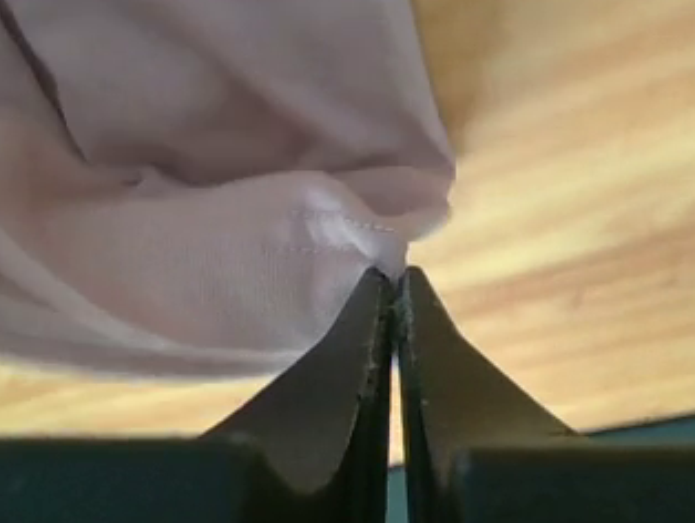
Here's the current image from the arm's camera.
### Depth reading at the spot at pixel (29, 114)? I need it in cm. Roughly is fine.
23 cm.

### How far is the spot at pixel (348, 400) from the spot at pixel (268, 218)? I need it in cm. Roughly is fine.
13 cm.

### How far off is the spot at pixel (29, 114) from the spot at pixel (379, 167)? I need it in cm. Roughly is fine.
9 cm.

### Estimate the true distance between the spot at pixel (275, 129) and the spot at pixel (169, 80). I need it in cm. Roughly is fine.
3 cm.

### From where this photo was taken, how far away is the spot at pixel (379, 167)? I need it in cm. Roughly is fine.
21 cm.

